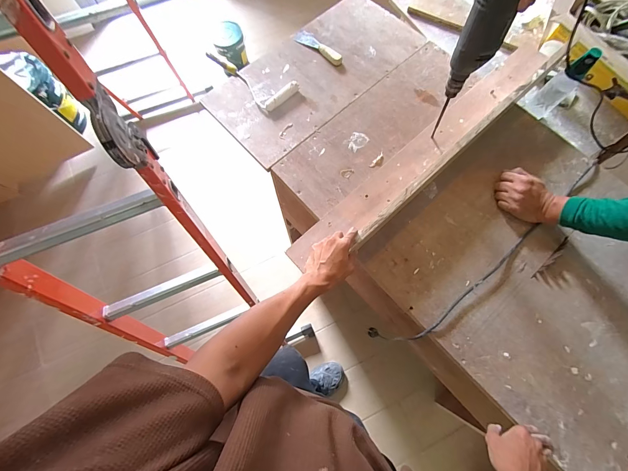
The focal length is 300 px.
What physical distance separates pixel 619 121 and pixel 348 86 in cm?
89.2

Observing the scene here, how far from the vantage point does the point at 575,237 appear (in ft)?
2.24

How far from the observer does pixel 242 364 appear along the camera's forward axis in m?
0.33

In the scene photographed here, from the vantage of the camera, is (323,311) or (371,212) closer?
(371,212)

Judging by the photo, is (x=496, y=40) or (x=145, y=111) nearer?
(x=496, y=40)

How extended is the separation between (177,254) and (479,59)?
1.35 m

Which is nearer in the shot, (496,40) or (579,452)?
(496,40)

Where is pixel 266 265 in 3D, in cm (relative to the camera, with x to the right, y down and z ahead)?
(-29.3, 18.8, 184.3)

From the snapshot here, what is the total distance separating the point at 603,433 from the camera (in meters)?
0.56

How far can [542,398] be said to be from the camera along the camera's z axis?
1.898ft

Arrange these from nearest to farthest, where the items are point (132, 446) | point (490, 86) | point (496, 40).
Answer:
point (132, 446)
point (496, 40)
point (490, 86)

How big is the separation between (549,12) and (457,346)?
47.64 inches

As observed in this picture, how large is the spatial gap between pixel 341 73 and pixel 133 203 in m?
0.63

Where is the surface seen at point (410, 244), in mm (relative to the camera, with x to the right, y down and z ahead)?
(217, 21, 673)

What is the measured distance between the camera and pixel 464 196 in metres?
0.70

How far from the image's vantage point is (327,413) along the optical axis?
357 millimetres

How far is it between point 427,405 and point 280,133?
1.19 m

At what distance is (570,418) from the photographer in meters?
0.57

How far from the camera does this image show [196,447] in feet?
0.73

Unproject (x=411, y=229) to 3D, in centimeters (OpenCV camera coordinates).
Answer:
(22.3, -1.4, 68.2)

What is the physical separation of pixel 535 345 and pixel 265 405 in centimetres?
59.8

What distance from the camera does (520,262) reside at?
0.66 metres

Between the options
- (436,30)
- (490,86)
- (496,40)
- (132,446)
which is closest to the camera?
(132,446)
